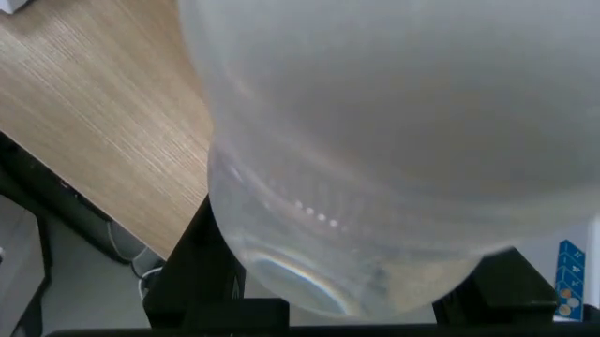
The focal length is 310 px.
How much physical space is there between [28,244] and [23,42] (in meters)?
0.762

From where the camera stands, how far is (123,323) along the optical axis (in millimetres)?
937

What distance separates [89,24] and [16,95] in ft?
0.406

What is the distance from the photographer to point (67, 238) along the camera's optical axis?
35.64 inches

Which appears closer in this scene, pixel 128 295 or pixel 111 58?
pixel 111 58

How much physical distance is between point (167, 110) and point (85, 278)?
0.779m

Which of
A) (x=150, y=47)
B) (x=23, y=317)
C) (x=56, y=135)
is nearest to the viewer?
(x=56, y=135)

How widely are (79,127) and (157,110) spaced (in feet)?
0.307

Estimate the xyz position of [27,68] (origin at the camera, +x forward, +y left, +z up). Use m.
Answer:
(0.351, 0.311, 0.112)

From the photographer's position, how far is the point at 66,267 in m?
0.890

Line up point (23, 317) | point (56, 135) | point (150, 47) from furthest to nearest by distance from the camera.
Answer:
point (23, 317) → point (150, 47) → point (56, 135)

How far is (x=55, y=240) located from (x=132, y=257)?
0.213 metres

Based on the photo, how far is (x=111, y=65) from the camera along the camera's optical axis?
39.8cm

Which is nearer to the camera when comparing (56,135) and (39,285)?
(56,135)

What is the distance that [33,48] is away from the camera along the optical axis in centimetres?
35.7

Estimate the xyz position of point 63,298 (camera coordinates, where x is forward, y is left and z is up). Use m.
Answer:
(0.875, 0.677, -0.379)

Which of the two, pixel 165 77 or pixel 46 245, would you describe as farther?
pixel 46 245

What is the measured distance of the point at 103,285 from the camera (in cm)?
93.0

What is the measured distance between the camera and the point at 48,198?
0.896 metres

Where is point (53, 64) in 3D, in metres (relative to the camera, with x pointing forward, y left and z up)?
(0.365, 0.293, 0.122)

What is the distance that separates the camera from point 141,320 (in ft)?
3.162

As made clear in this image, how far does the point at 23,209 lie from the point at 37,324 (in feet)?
1.044

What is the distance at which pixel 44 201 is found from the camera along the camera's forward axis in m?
0.890
